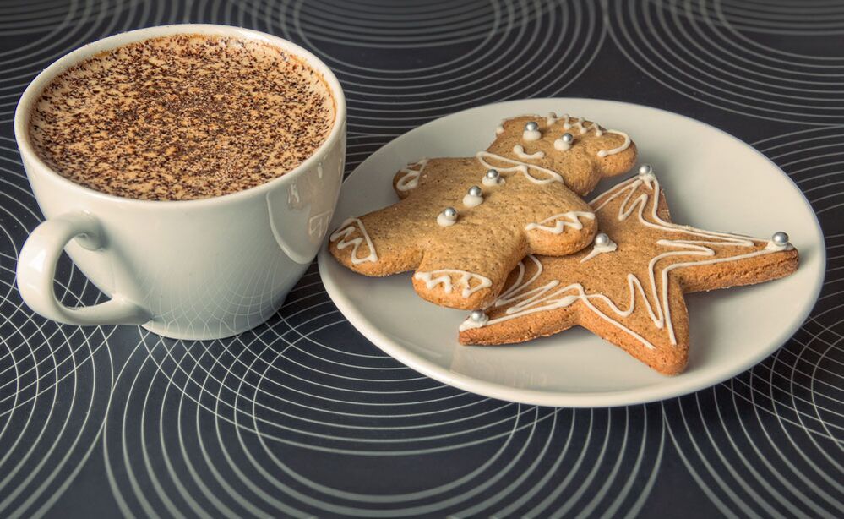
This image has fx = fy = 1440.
[INFO] the cup rim at pixel (169,31) → the white ceramic plate at pixel (576,352) length: 17 centimeters
[INFO] depth at the cup rim at pixel (169,31): 47 centimeters
[INFO] the white coffee cup z distance from camera: 41 centimeters
[INFO] pixel (571,133) or pixel (712,370) nearer camera: Pixel (712,370)
[INFO] est. distance the gingerbread cookie at pixel (629,280) to the white coffee cup at pixel (179,237): 13 centimeters
[INFO] spatial distance pixel (571,133) to pixel (95,446): 19 centimeters
